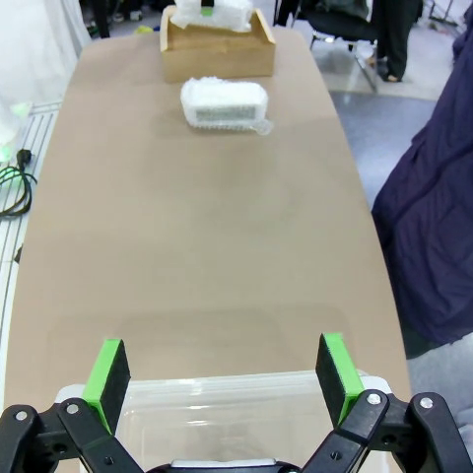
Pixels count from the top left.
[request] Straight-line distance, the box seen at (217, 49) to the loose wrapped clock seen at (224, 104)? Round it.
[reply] 0.18 meters or so.
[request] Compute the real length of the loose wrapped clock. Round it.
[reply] Roughly 0.16 meters.
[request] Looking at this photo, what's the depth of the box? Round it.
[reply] Depth: 0.67 meters.
